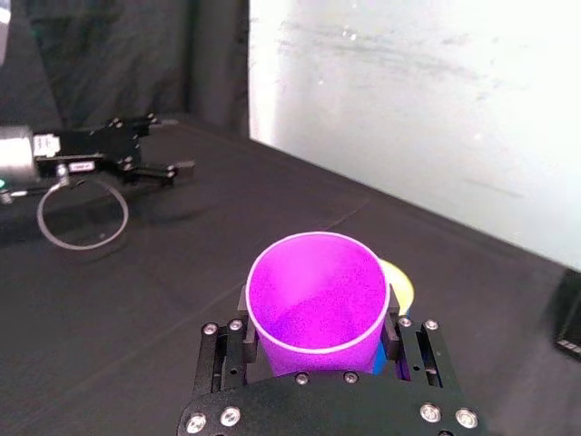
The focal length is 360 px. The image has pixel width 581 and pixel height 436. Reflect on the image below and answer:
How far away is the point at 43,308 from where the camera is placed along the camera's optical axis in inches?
12.95

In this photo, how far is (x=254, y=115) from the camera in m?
1.076

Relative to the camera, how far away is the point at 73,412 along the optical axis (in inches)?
9.84

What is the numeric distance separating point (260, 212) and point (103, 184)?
0.240m

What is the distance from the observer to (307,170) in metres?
0.611

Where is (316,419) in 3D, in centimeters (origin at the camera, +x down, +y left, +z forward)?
(6.1, -0.7, 11.0)

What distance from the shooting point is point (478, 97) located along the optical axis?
64.7 cm

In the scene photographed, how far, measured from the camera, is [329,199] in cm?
52.7

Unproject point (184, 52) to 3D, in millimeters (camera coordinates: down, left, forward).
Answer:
(-396, 253, 820)

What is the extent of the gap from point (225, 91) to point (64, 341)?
756mm

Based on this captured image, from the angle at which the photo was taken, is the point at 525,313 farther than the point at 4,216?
No

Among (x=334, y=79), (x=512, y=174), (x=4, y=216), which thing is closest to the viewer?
(x=4, y=216)

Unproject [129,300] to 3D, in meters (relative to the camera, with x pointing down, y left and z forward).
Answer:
(0.074, 0.159, 0.343)

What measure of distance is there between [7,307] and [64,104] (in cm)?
53.0

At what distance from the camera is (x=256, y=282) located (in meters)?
0.169

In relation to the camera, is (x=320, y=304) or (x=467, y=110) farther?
(x=467, y=110)

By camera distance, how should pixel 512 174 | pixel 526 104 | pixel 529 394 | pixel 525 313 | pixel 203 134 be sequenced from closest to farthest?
pixel 529 394 → pixel 525 313 → pixel 526 104 → pixel 512 174 → pixel 203 134

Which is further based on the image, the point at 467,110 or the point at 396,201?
the point at 467,110

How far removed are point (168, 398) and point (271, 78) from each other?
911 mm

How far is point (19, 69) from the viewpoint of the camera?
0.638 m

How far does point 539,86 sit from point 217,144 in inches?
22.27

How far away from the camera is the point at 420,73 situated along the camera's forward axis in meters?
0.704
